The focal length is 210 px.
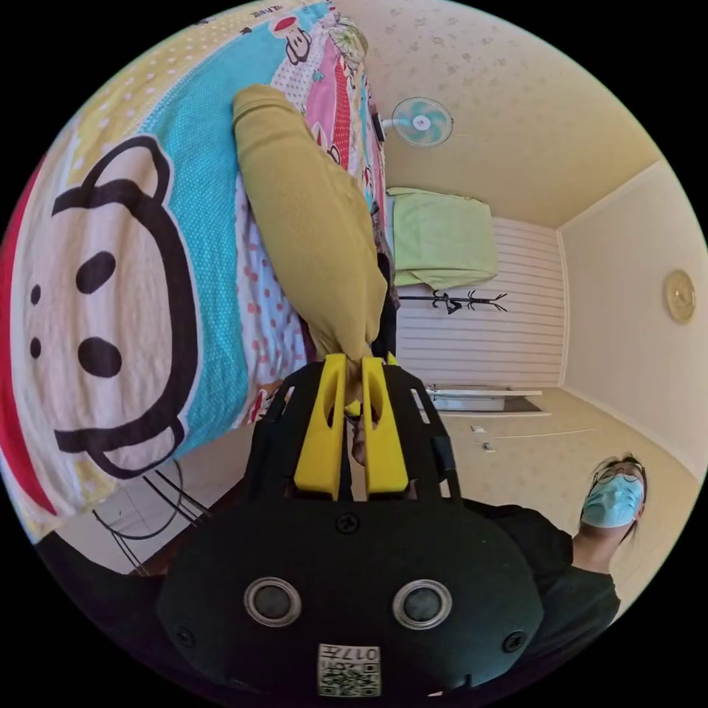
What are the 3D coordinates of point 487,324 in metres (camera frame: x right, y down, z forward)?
(1.355, -0.384, 1.891)

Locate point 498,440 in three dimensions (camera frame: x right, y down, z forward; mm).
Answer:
(868, 478, 1039)

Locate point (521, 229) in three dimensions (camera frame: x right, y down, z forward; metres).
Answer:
(1.822, -1.460, 1.580)

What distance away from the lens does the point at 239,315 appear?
0.421ft

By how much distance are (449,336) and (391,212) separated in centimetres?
132.0

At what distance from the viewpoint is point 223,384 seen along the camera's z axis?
12.1 cm

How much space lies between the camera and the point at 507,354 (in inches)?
74.69

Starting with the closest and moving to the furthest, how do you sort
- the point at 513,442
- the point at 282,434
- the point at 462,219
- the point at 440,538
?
the point at 440,538, the point at 282,434, the point at 513,442, the point at 462,219

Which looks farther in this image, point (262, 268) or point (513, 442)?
point (513, 442)

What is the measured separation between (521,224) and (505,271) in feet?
2.21

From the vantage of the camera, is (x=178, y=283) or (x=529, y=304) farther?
(x=529, y=304)

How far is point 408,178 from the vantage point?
1353 mm

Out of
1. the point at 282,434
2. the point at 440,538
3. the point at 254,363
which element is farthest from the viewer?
the point at 254,363

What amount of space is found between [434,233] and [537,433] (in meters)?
1.76

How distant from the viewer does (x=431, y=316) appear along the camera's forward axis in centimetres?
202.0

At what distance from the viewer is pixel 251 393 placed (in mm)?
151

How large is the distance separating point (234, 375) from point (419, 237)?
1908mm

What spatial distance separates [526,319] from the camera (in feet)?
5.82

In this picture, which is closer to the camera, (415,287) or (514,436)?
(514,436)

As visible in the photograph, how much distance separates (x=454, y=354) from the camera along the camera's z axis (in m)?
2.04

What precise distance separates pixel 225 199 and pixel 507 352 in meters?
2.48

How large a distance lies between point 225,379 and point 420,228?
1946 millimetres

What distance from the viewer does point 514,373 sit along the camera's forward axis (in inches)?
75.28
